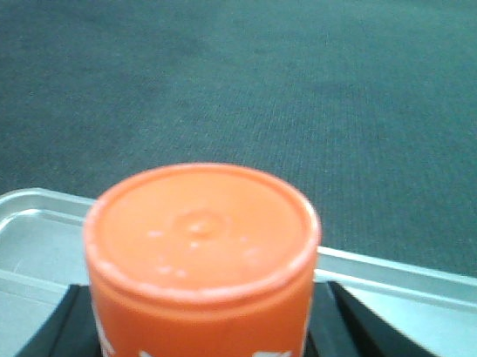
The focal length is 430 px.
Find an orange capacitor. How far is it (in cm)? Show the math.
Location: (201, 250)
Edge pixels: (91, 290), (311, 290)
Apparent span = 311 - 91 = 220 px
Physical span ≈ 3.6 cm
Depth = focal length · physical span / apparent span = 430 · 3.6 / 220 = 7.0 cm
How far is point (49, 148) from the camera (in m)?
0.253
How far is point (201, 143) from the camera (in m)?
0.267
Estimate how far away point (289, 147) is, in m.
0.270
